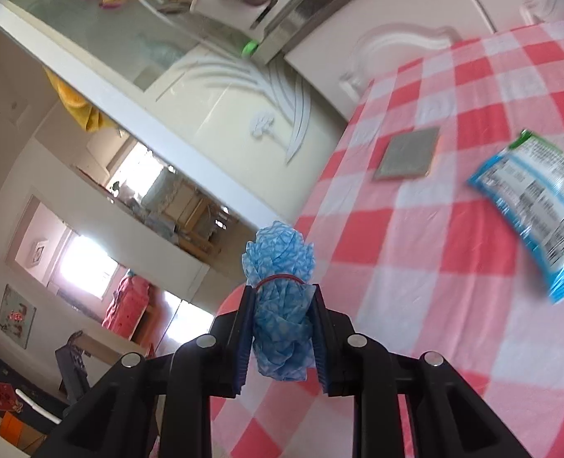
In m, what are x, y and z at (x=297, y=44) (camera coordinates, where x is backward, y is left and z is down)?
(-0.409, -0.030, -0.371)

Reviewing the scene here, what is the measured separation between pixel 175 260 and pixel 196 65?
2.107 metres

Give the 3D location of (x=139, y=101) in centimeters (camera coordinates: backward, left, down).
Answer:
(-40.6, 29.0, -25.9)

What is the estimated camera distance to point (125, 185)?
13.203 feet

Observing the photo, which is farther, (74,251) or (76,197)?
(74,251)

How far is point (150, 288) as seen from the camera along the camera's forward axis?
4059 mm

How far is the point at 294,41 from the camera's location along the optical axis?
0.404 metres

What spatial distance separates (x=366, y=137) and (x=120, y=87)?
48.0cm

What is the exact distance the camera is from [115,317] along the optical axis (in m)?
3.172

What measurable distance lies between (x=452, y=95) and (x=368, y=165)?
13.7cm

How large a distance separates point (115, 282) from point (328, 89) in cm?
478.4

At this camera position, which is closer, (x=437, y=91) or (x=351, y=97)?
(x=437, y=91)

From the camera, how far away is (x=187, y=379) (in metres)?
0.058

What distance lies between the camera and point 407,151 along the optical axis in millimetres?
218

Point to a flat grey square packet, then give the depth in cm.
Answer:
(407, 160), 21.1 cm

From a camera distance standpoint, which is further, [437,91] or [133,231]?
[133,231]

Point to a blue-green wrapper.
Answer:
(550, 206)

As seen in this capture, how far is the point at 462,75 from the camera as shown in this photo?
0.669 ft

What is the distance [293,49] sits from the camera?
1.397 feet

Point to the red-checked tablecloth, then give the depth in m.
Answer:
(451,248), 0.143 m
